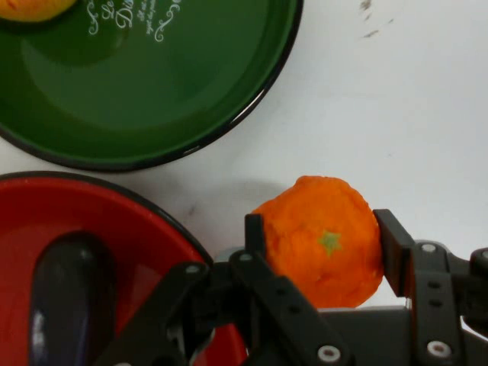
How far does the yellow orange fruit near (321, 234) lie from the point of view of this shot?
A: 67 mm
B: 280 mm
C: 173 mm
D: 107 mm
C: 173 mm
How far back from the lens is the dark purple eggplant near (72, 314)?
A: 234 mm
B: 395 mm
A: 234 mm
